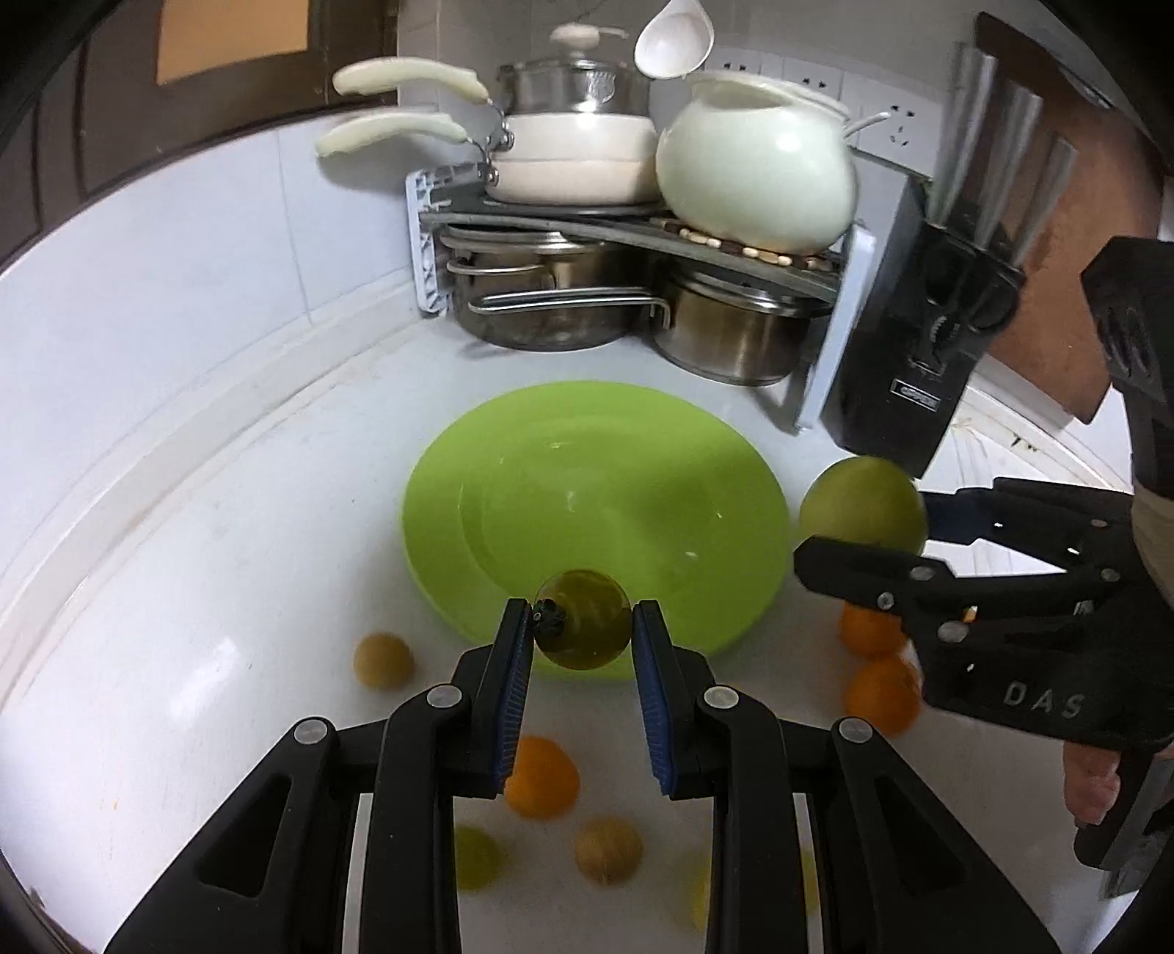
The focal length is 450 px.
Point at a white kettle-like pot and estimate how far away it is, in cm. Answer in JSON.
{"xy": [756, 177], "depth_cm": 21.7}
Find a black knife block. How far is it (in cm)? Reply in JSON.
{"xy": [918, 353], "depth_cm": 25.1}
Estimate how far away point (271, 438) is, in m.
0.309
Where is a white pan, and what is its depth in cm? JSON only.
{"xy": [573, 158], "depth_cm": 28.6}
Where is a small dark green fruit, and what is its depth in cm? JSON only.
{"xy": [584, 621], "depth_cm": 11.1}
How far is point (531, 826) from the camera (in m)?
0.147
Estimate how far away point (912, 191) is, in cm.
20.4
